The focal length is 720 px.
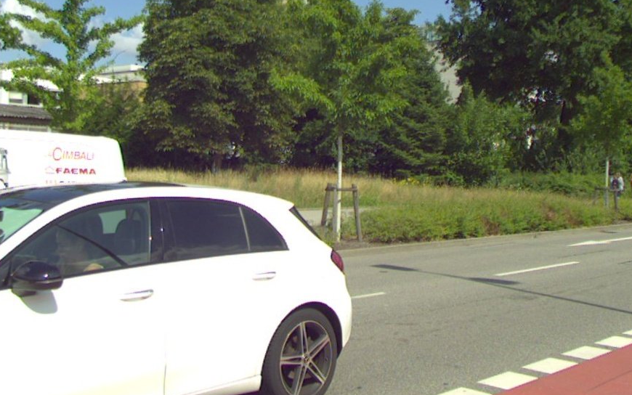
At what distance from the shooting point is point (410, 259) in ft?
44.0

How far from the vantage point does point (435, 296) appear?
30.9 feet

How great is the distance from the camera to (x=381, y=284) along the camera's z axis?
34.2 ft

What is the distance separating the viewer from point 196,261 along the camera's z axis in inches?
163

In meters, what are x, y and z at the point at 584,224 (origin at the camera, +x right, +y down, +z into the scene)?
(7.80, 0.75, 22.29)

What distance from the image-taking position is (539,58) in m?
40.2

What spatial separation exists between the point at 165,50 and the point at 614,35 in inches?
941

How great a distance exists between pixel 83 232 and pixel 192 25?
72.9ft

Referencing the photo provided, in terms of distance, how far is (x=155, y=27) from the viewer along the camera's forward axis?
2632cm

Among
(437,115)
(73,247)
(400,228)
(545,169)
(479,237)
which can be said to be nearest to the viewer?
(73,247)

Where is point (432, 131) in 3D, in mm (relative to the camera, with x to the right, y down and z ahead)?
(5567, -3112, 35818)

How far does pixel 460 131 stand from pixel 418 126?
6.74 ft

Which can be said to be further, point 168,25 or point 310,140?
point 310,140

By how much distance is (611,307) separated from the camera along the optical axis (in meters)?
9.05

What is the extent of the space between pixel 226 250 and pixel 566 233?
58.8 ft

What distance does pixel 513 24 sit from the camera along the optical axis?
4244cm

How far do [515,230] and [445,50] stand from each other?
2468 cm

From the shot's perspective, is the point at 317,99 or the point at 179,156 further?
the point at 179,156

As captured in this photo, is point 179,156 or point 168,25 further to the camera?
point 179,156

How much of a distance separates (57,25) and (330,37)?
1002cm

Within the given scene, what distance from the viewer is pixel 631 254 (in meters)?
15.7

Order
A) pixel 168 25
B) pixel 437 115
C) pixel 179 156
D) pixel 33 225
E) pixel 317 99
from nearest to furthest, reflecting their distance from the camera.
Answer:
pixel 33 225, pixel 317 99, pixel 168 25, pixel 179 156, pixel 437 115

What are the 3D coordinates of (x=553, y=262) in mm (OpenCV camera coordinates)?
(4242, 1124, 13632)
